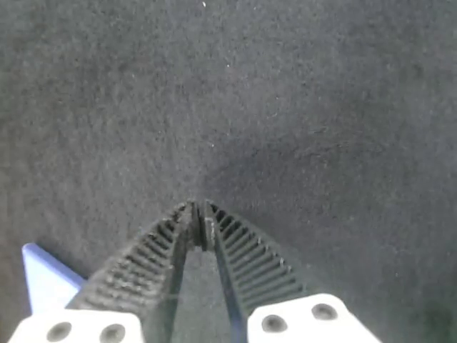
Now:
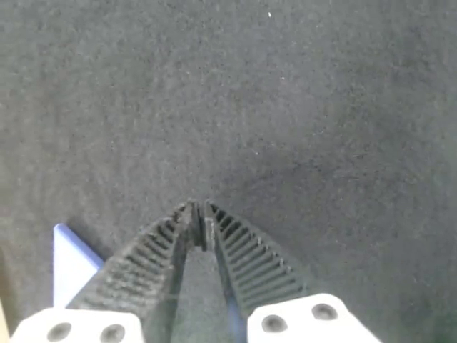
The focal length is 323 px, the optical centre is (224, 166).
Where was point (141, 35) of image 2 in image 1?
[83, 46]
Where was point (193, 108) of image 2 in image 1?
[145, 111]
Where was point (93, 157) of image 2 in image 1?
[53, 173]
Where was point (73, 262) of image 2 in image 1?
[46, 279]
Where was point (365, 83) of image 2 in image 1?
[314, 61]
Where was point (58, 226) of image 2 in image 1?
[26, 246]
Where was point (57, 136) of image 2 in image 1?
[15, 157]
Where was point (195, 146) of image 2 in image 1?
[152, 148]
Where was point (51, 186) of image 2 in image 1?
[17, 207]
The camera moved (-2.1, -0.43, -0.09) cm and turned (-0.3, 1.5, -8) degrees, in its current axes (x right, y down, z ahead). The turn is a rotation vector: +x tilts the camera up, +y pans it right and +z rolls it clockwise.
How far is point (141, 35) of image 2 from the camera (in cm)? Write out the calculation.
Same point in image 1: (83, 46)
Lens distortion: small
Without the rotation = (83, 46) rotated by (0.3, -1.5, 8) degrees = (91, 23)
Disparity in x = 91 − 141 = -50 px
Pixels from centre = 91 − 224 = -133 px
Depth = (focal length × move right − pixels from centre × move ahead) / disparity = (323 × (-2.1) − (-133) × (-0.09)) / (-50) = (-678.3 − 11.97) / (-50) = -690.27 / (-50) = 13.8 cm
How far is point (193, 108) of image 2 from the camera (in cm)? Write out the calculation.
Same point in image 1: (145, 111)
Lens distortion: small
Without the rotation = (145, 111) rotated by (0.3, -1.5, 8) degrees = (145, 98)
Disparity in x = 145 − 193 = -48 px
Pixels from centre = 145 − 224 = -79 px
Depth = (focal length × move right − pixels from centre × move ahead) / disparity = (323 × (-2.1) − (-79) × (-0.09)) / (-48) = (-678.3 − 7.11) / (-48) = -685.41 / (-48) = 14.3 cm
